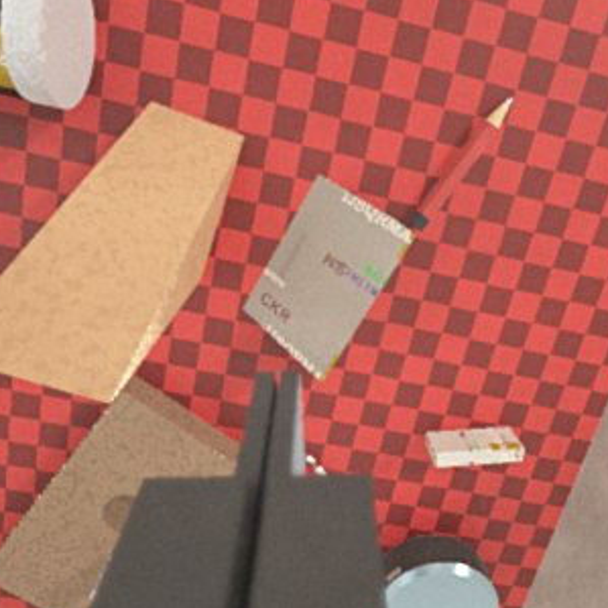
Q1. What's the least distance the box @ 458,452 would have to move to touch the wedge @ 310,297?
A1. Approximately 9 cm

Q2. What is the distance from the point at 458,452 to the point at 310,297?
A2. Approximately 14 cm

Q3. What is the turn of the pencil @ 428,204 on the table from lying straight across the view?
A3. Approximately 55°

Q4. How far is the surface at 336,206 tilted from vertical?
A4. Approximately 47°

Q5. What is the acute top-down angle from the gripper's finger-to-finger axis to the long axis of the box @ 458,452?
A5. Approximately 1°

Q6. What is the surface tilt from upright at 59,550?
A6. Approximately 90°

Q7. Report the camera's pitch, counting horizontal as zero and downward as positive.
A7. Approximately 73°

